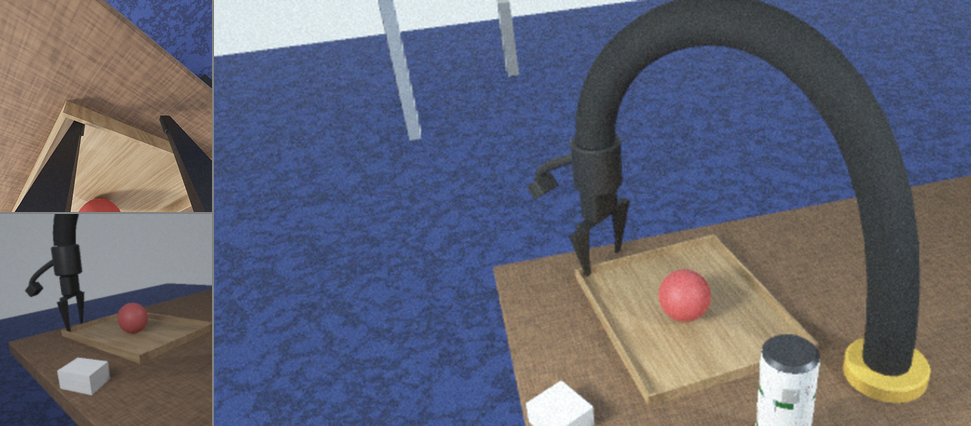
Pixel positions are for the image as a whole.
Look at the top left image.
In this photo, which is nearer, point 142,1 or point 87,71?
point 87,71

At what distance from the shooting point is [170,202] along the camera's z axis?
0.24 m

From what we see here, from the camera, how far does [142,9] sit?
28.54 inches

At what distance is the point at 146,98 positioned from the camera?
124mm

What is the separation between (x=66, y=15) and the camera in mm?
88

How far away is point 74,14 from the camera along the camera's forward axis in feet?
0.29

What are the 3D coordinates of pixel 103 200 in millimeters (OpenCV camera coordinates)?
(-3, 124, 206)

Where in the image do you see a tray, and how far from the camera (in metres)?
(120, 165), 0.175 metres

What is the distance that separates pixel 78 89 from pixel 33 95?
0.03m

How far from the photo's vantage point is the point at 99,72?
0.360 feet

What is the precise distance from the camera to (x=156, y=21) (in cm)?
75.8

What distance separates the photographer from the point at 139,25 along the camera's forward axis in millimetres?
766

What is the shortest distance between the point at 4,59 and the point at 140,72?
0.09m

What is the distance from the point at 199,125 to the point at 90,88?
4.21 inches

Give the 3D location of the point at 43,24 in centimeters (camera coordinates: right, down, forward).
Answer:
(-3.6, -4.7, 9.1)

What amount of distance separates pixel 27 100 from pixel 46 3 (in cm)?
7.0
